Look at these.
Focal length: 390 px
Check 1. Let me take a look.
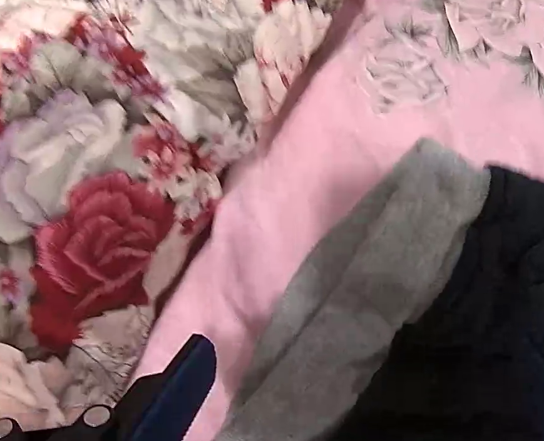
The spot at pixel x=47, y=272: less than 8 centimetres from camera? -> no
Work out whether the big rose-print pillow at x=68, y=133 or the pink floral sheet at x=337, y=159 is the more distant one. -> the pink floral sheet
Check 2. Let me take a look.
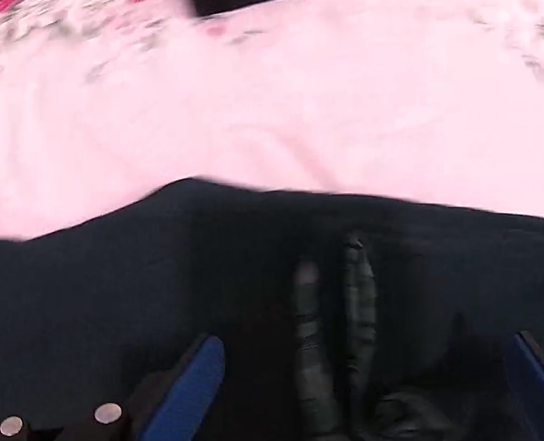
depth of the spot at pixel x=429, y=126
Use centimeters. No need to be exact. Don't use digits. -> twenty-four centimetres
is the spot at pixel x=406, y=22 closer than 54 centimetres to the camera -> yes
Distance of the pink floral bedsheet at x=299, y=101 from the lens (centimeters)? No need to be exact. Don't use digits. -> twenty-four centimetres
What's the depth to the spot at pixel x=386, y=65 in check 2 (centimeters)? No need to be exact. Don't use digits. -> twenty-six centimetres
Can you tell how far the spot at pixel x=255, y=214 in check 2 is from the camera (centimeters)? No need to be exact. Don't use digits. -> eighteen centimetres
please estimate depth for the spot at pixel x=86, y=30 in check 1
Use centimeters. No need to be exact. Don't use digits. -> fifteen centimetres
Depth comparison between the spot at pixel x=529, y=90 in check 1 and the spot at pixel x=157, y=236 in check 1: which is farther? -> the spot at pixel x=529, y=90 in check 1
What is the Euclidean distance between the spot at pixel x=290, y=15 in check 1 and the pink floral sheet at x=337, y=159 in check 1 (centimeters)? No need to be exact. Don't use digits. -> nine centimetres
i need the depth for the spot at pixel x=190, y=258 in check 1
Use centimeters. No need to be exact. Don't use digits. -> twenty centimetres
